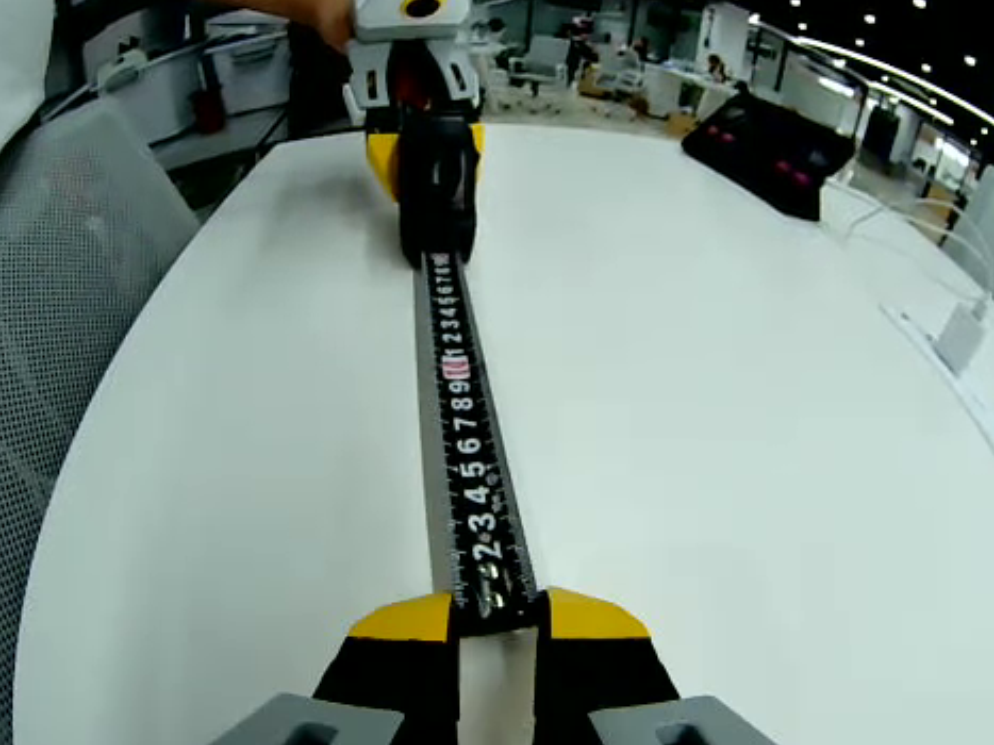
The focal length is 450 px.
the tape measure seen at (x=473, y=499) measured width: 0.029 m
